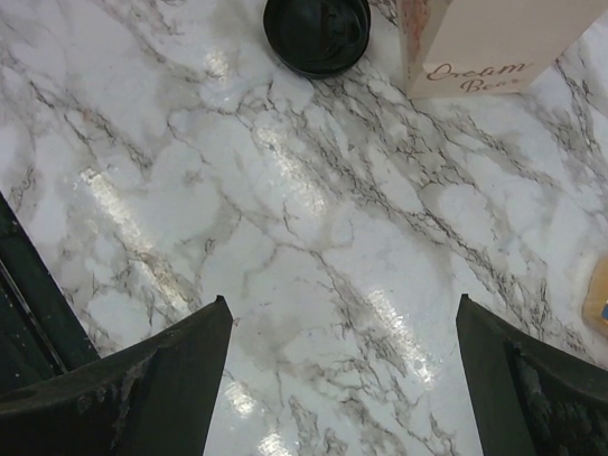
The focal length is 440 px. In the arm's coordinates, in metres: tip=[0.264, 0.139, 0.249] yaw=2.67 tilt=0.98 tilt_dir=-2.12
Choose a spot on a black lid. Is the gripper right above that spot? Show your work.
Black lid: at (316, 22)
Spot straight below the gripper: (324, 307)
Error right in the image ≈ -0.006 m
Error up in the image ≈ 0.251 m
Image right, in the arm's axes = (cos(yaw), sin(yaw)) = (cos(2.67), sin(2.67)) = (-0.891, 0.454)
Image up, in the arm's axes = (-sin(yaw), cos(yaw)) = (-0.454, -0.891)
Move = error right · image right + error up · image up = -0.006 · (-0.891, 0.454) + 0.251 · (-0.454, -0.891) = (-0.109, -0.226) m
New position = tip + move = (0.264, 0.139) + (-0.109, -0.226) = (0.155, -0.087) m
Length of the move = √((-0.109)² + (-0.226)²) = 0.251 m
Lined up (within 0.02 m)? 0.251 ≥ 0.02, so no
